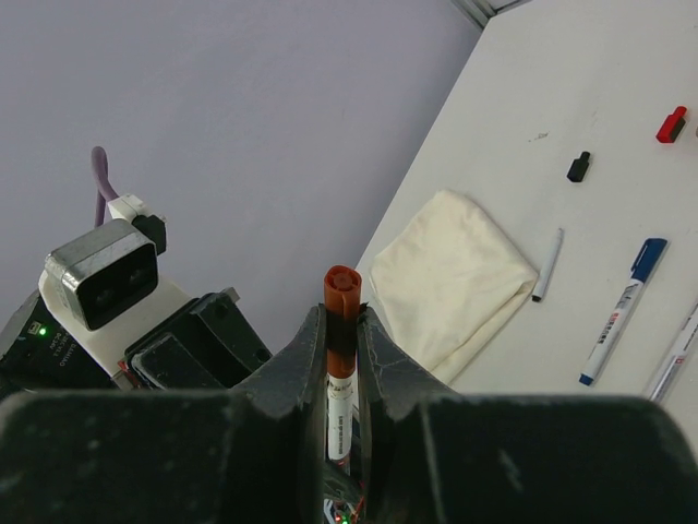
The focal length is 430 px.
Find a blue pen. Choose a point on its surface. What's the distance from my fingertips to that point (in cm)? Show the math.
Where the fingertips would meet: pixel (343, 311), depth ≈ 14.9 cm
Blue pen: pixel (650, 253), depth ≈ 35.7 cm
Ahead = object depth − fingertip depth = 35.7 − 14.9 = 20.8 cm
Right of the fingertips ≈ 25.8 cm
Down from the fingertips ≈ -2.5 cm
Straight-line distance = √(ahead² + right² + down²) = √(20.8² + 25.8² + (-2.5)²) = 33.2 cm
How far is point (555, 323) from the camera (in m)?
0.408
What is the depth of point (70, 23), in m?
0.577
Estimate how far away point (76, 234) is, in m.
0.635
